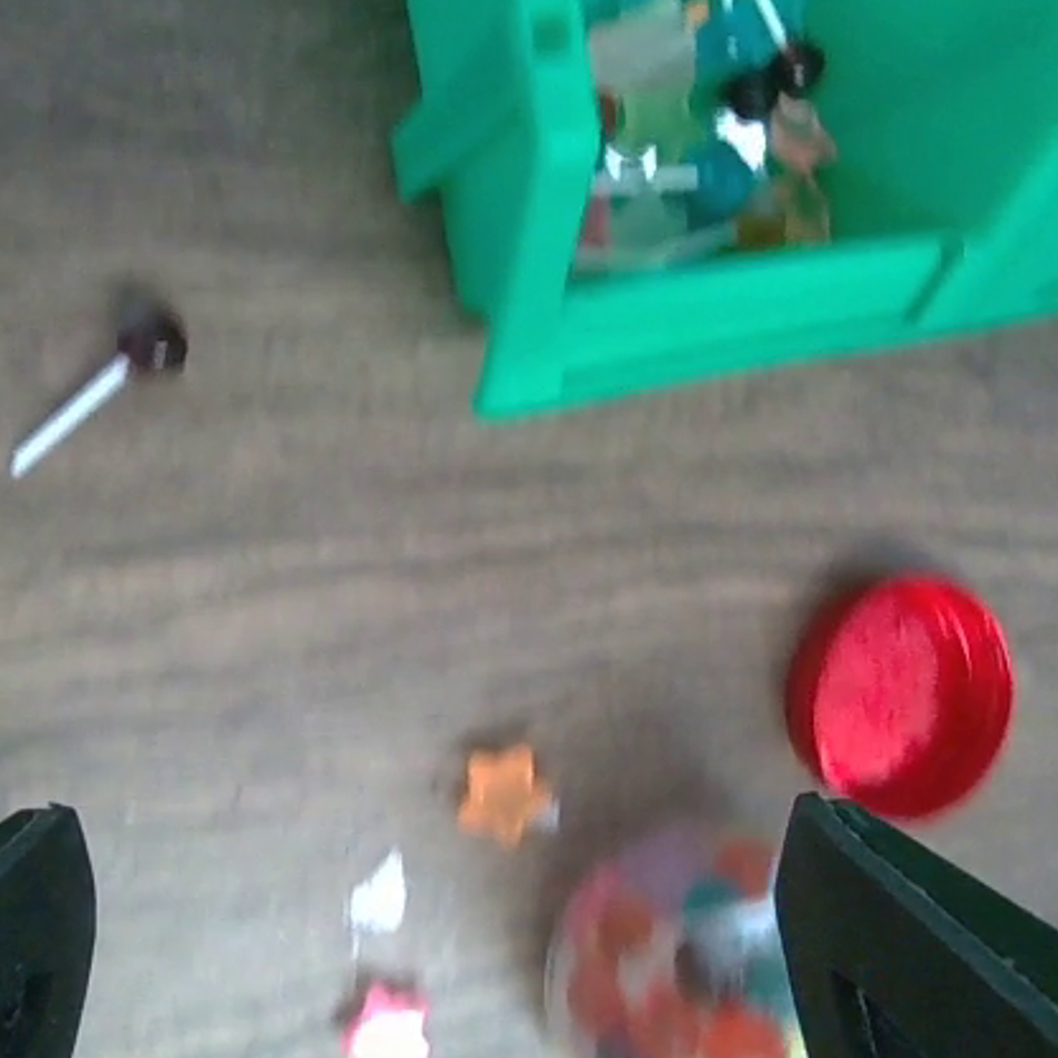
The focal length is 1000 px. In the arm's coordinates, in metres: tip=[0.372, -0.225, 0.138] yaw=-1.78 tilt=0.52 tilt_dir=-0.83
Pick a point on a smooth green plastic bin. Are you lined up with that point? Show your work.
Smooth green plastic bin: at (977, 97)
Spot straight below the gripper: (250, 654)
Offset right in the picture: about 0.139 m
Offset up in the picture: about 0.113 m
Picture right, in the arm's axes = (cos(yaw), sin(yaw)) = (cos(-1.78), sin(-1.78)) = (-0.208, -0.978)
Picture up, in the arm's axes = (-sin(yaw), cos(yaw)) = (0.978, -0.208)
Move = offset right * picture right + offset up * picture up = 0.139 * (-0.208, -0.978) + 0.113 * (0.978, -0.208) = (0.082, -0.159) m
Target = tip + move = (0.372, -0.225) + (0.082, -0.159) = (0.454, -0.384) m
Length of the move = sqrt(0.082^2 + (-0.159)^2) = 0.179 m
Lined up (within 0.02 m)? 0.179 >= 0.02, so no
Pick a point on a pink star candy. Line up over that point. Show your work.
Pink star candy: at (385, 1044)
Spot straight below the gripper: (250, 654)
Offset right in the picture: about 0.030 m
Offset up in the picture: about -0.091 m
Picture right, in the arm's axes = (cos(yaw), sin(yaw)) = (cos(-1.78), sin(-1.78)) = (-0.208, -0.978)
Picture up, in the arm's axes = (-sin(yaw), cos(yaw)) = (0.978, -0.208)
Move = offset right * picture right + offset up * picture up = 0.030 * (-0.208, -0.978) + (-0.091) * (0.978, -0.208) = (-0.095, -0.010) m
Target = tip + move = (0.372, -0.225) + (-0.095, -0.010) = (0.277, -0.235) m
Length of the move = sqrt((-0.095)^2 + (-0.010)^2) = 0.096 m
Lined up to begin with (within 0.02 m)? 0.096 >= 0.02, so no
